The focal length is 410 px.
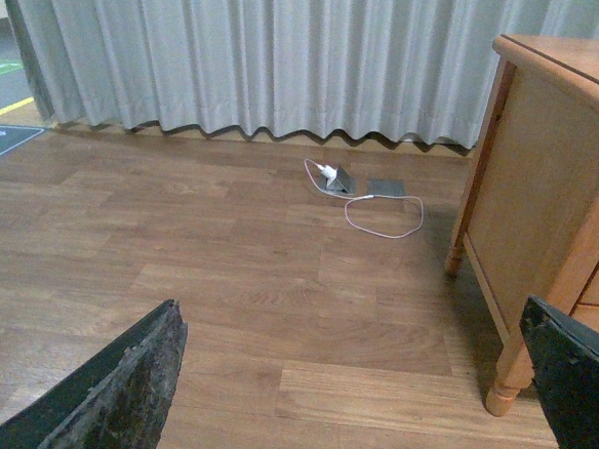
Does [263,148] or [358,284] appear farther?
[263,148]

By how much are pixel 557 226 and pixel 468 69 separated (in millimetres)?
1247

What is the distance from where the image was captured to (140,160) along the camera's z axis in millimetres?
1592

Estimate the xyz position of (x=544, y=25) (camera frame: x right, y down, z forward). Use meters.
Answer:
(0.860, -0.701, 1.426)

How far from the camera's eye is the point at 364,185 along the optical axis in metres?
1.443

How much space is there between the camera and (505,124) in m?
0.718

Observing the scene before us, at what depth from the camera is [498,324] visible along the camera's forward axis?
68.6cm

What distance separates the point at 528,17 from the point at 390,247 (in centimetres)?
103.1

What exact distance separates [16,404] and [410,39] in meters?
1.556

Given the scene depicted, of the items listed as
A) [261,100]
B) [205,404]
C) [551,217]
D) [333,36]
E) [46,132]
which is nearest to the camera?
[551,217]

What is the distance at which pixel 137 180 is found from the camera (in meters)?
1.428

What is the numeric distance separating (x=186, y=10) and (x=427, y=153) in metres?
1.088

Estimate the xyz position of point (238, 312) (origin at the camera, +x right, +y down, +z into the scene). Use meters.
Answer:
(-0.132, 0.190, 0.884)

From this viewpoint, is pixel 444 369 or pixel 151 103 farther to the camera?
pixel 151 103

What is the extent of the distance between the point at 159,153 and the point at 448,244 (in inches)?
45.83

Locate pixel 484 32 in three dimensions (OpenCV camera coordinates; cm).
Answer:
(67.3, -69.8, 147.8)

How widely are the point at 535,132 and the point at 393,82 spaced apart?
110.9 cm

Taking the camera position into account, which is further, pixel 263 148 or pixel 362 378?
pixel 263 148

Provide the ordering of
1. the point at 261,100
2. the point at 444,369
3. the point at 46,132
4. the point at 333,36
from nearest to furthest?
the point at 444,369 < the point at 333,36 < the point at 261,100 < the point at 46,132

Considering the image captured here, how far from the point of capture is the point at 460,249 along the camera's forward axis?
0.962 metres

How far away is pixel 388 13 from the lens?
147.3 centimetres

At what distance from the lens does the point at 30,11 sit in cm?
152.3

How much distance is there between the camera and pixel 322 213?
1.259 meters
